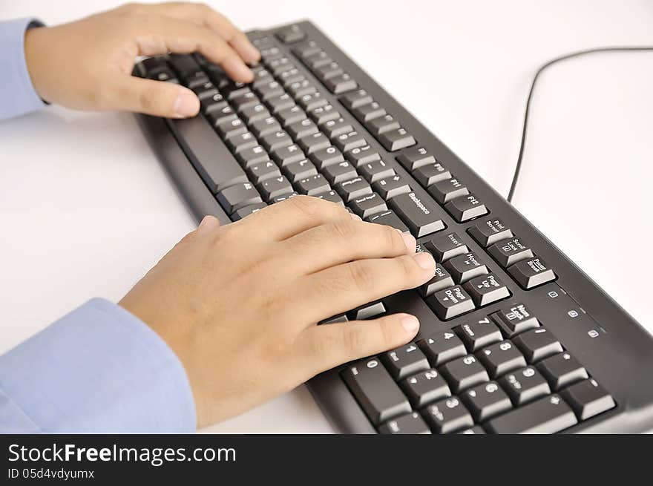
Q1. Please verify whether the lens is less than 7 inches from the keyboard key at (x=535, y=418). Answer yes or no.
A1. no

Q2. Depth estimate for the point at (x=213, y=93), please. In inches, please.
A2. 23.2

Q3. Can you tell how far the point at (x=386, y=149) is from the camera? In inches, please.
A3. 21.0

